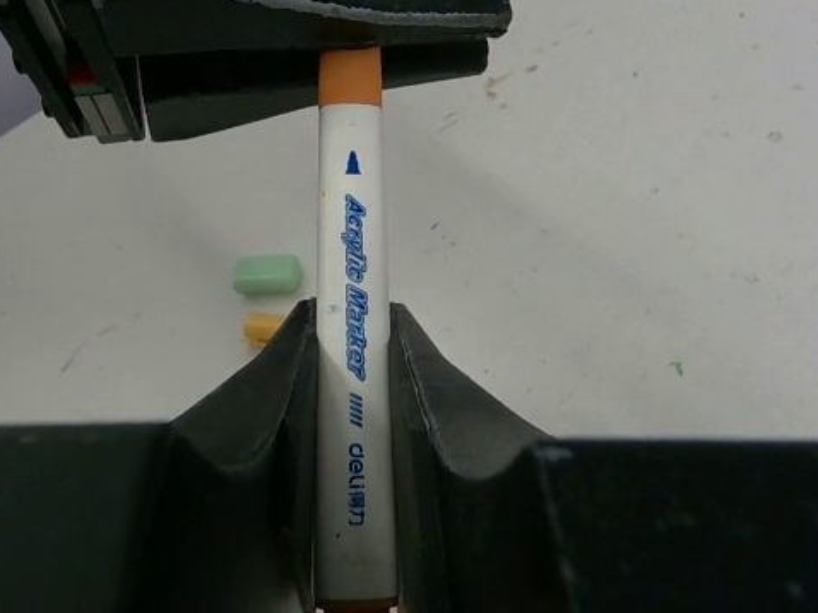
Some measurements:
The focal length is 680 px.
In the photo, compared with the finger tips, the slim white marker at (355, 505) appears lower.
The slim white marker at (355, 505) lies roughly 2.0 inches from the fingertips.
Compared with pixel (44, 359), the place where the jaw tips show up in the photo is higher.
